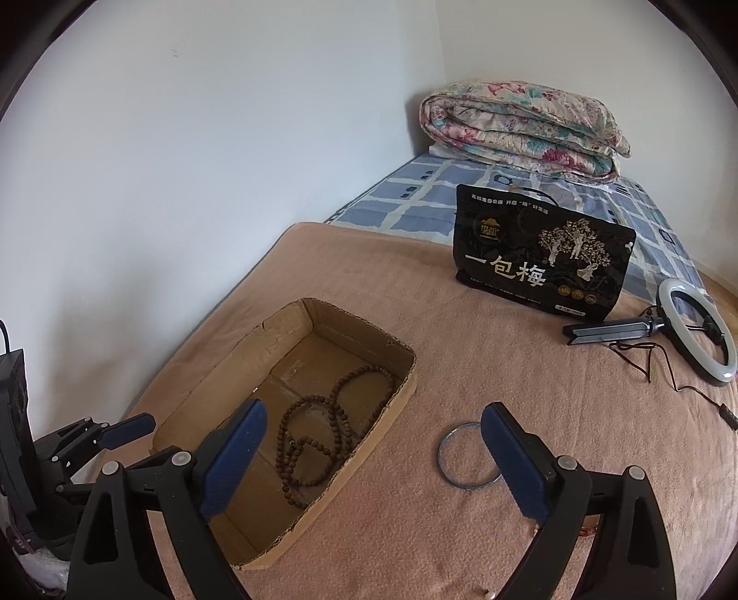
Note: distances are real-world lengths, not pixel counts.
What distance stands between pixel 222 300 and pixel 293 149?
13.00 inches

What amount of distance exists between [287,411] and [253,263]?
1.073 ft

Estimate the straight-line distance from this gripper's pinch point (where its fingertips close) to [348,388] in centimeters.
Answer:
18.0

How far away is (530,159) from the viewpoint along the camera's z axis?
0.73 metres

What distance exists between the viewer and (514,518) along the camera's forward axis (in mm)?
188

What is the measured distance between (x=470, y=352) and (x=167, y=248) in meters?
0.45

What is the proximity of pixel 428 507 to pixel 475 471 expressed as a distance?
0.181 ft

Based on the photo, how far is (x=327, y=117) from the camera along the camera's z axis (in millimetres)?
522

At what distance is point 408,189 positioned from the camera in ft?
2.33

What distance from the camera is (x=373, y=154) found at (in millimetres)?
724

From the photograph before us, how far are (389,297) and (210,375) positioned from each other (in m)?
0.26

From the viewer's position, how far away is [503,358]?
1.011 ft

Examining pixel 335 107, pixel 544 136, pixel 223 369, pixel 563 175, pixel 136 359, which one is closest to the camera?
pixel 223 369

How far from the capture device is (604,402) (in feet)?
0.79

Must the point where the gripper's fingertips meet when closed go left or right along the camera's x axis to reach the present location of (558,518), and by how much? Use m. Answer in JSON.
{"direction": "right", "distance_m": 0.045}

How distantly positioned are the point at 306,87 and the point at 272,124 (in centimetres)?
13.2

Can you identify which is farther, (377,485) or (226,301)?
(226,301)

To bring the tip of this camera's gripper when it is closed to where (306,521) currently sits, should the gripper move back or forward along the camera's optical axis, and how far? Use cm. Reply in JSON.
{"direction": "forward", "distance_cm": 5.7}

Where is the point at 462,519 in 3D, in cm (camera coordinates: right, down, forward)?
(8.1, 17.6, 19.8)

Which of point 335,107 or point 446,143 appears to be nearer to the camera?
point 335,107

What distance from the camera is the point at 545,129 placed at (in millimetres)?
627

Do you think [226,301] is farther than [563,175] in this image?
No

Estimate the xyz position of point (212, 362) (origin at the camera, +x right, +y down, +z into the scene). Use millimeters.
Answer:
(-228, 59, 359)

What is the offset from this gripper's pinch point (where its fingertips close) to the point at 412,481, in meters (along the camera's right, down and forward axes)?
(0.037, 0.112, 0.103)

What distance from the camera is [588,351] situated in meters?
0.29

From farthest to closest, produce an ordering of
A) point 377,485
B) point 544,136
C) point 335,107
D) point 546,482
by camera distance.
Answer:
point 544,136
point 335,107
point 377,485
point 546,482

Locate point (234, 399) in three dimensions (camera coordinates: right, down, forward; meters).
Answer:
(-0.160, 0.091, 0.296)
